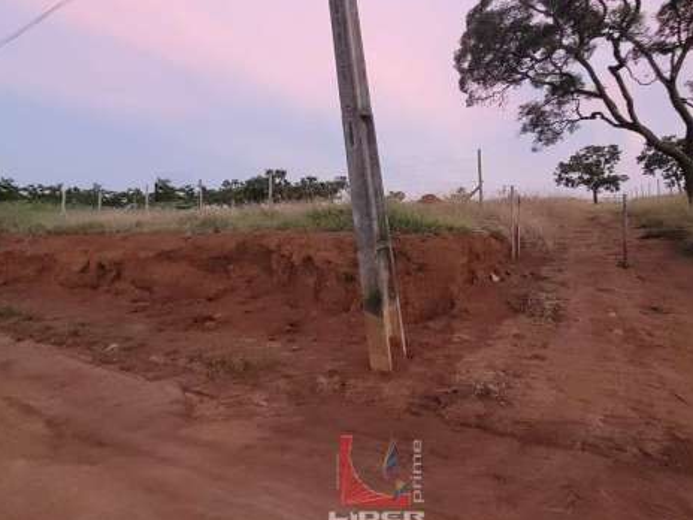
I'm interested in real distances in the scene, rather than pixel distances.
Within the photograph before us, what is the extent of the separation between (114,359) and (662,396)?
20.3 feet

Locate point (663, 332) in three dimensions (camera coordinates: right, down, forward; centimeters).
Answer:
(426, 96, 578)

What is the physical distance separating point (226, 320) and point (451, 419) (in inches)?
185

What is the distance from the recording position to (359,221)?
4975mm

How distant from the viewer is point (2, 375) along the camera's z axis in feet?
18.0

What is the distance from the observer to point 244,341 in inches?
259

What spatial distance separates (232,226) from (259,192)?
14.5m

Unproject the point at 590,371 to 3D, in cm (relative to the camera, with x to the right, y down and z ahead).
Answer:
(263, 119, 471)

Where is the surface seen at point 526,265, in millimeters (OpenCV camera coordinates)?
(3921, 99, 9449)

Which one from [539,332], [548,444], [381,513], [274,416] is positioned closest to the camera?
[381,513]

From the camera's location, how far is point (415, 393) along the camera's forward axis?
4.41 meters

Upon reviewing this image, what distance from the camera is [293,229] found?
29.4 feet

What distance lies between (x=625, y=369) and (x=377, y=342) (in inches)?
106

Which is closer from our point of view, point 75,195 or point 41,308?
point 41,308

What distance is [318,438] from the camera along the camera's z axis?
12.3ft

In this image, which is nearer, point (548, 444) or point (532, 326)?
point (548, 444)

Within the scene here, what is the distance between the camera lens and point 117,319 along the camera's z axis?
8.43 meters

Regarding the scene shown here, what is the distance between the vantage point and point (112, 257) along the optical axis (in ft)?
34.7

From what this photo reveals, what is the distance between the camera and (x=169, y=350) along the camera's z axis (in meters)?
6.29

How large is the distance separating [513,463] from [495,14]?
16.1 meters

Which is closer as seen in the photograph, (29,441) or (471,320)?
(29,441)

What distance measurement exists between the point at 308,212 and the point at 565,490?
7468 mm

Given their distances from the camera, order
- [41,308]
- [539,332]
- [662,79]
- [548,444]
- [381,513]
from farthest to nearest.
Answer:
[662,79] → [41,308] → [539,332] → [548,444] → [381,513]
